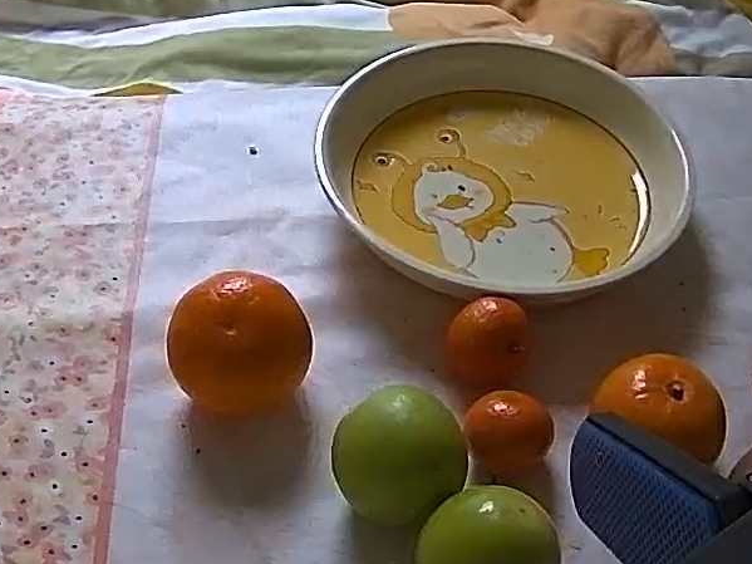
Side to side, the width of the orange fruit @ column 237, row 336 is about 61 mm.
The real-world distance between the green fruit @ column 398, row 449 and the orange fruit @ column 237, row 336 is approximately 82 mm.
